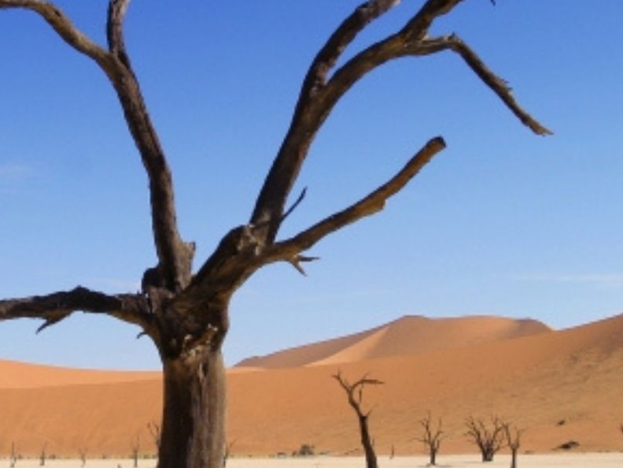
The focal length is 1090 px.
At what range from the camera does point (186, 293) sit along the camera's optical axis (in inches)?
248

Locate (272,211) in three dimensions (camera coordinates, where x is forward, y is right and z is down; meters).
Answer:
(6.44, -0.24, -0.13)

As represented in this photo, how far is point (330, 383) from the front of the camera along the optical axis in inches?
2599

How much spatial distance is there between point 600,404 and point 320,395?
16.5m

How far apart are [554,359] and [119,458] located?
2948 cm

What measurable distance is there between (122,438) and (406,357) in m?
22.8

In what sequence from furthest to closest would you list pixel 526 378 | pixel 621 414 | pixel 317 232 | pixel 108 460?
pixel 526 378
pixel 621 414
pixel 108 460
pixel 317 232

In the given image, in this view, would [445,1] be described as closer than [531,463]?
Yes

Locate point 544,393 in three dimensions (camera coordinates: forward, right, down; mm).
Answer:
(57025, 11429, 7884)

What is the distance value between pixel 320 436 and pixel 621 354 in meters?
18.3

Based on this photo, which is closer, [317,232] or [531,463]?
[317,232]

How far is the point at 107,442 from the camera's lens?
173ft

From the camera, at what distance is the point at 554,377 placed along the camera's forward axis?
197 ft

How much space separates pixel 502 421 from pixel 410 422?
4920mm

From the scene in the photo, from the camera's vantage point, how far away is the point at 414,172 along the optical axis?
599 centimetres

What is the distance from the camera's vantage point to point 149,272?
6.73m

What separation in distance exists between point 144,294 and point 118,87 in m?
1.36

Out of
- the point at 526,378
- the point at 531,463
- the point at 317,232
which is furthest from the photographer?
the point at 526,378

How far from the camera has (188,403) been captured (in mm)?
6649

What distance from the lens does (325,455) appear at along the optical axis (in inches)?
1762

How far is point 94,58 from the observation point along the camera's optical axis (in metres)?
6.74

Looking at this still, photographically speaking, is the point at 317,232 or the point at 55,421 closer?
the point at 317,232

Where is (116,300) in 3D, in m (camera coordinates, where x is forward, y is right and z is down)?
(6.53, -1.19, 0.41)
